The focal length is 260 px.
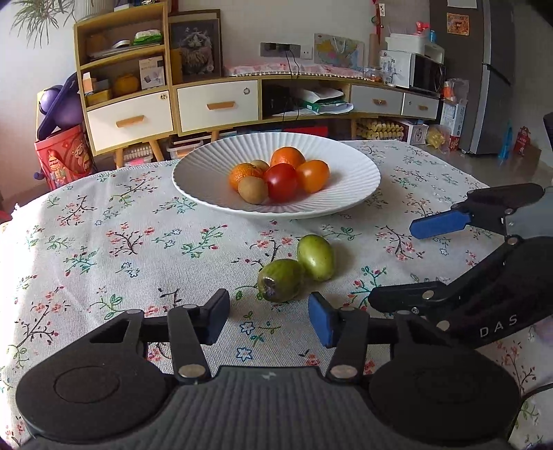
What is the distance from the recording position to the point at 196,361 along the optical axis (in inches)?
2.57

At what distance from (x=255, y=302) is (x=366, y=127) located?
64.23 inches

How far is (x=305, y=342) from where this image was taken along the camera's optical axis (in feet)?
0.463

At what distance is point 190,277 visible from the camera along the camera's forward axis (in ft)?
0.585

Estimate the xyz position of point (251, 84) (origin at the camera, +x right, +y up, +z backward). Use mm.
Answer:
(-79, 667, -992)

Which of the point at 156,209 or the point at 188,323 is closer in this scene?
the point at 188,323

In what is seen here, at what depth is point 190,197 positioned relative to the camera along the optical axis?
0.191 meters

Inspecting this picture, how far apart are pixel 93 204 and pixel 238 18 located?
1297mm

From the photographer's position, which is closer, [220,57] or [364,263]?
[364,263]

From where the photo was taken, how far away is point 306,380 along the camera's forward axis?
0.057 metres

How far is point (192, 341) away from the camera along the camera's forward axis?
0.075 meters

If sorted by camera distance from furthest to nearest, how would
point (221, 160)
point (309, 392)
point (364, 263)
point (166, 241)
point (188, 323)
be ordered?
point (221, 160), point (166, 241), point (364, 263), point (188, 323), point (309, 392)

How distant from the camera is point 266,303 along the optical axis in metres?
0.163

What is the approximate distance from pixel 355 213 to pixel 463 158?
77.17 inches

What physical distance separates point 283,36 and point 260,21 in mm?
164

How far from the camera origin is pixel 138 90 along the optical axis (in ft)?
2.986

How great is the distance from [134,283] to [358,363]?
0.540 ft

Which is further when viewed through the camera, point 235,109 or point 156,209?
point 235,109

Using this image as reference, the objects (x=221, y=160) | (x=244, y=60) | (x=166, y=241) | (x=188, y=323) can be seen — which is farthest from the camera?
(x=244, y=60)

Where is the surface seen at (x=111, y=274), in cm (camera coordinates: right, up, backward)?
(-12.6, -3.0, -17.6)

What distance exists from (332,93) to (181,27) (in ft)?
2.832

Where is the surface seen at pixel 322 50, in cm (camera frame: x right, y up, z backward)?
(32.8, 113.3, -124.3)

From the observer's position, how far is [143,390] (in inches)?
1.91
